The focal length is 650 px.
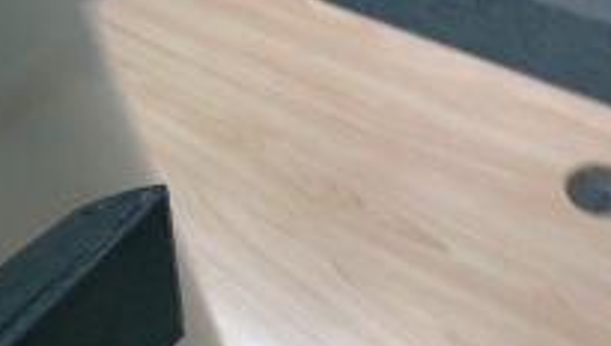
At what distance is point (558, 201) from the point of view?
1.415 feet

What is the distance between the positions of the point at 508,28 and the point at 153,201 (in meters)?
1.589

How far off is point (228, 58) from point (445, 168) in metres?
0.243

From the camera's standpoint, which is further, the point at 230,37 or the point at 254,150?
the point at 230,37

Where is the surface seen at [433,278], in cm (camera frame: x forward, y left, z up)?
(41.0, -8.3, -6.8)

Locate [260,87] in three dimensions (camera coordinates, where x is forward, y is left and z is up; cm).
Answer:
(57.4, 3.6, 7.3)

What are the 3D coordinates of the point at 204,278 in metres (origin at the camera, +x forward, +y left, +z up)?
(0.446, 0.064, -0.070)

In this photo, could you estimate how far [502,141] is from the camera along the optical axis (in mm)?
479

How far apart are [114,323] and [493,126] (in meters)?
0.448

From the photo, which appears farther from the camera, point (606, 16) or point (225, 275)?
point (606, 16)

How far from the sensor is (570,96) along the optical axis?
0.500m

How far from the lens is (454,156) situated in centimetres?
47.9

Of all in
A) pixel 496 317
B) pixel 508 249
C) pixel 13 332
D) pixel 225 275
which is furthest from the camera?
pixel 225 275

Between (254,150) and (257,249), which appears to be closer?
(257,249)

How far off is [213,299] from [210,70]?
24.4 centimetres

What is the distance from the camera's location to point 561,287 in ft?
1.266

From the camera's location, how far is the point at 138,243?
3.43 inches

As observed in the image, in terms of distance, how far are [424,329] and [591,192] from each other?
159 mm

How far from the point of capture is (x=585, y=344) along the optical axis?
35.8 cm

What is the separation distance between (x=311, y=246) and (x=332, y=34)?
0.247 metres

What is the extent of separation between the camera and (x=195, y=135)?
1.790 feet

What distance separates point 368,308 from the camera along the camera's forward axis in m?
0.405

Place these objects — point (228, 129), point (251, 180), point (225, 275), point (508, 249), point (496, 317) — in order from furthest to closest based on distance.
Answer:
point (228, 129), point (251, 180), point (225, 275), point (508, 249), point (496, 317)
